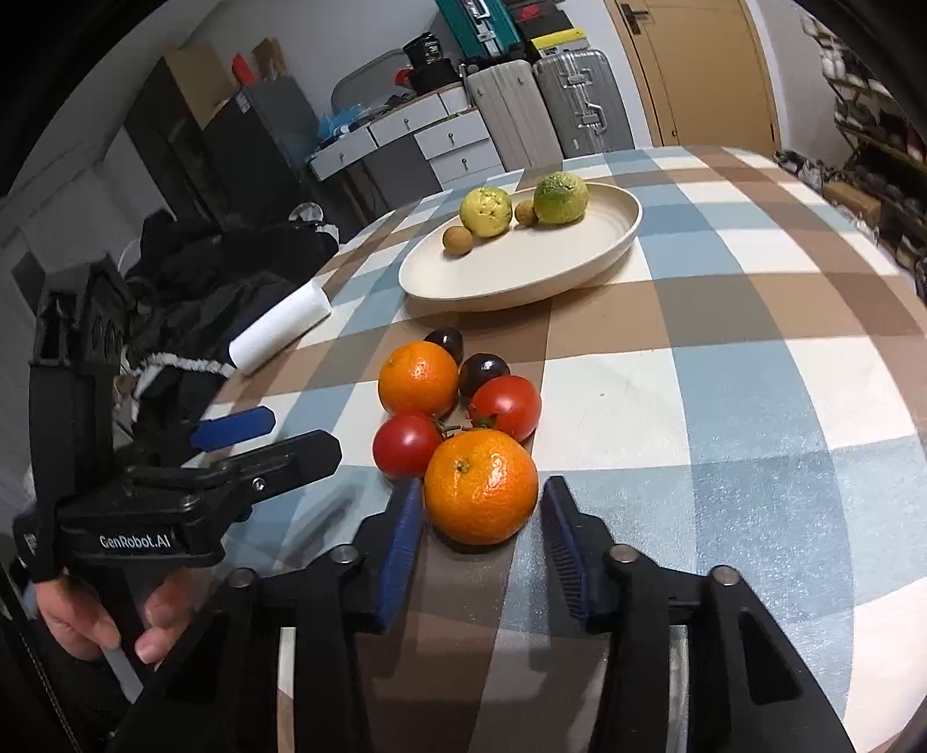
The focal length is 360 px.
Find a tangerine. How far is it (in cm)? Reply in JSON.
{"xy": [481, 476], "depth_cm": 11.0}
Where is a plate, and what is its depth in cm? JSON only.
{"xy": [526, 265], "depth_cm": 24.9}
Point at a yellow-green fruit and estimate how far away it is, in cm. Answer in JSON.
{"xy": [484, 207], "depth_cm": 27.6}
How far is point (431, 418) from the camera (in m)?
0.167
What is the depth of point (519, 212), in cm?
28.6
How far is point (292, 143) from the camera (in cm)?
148.6
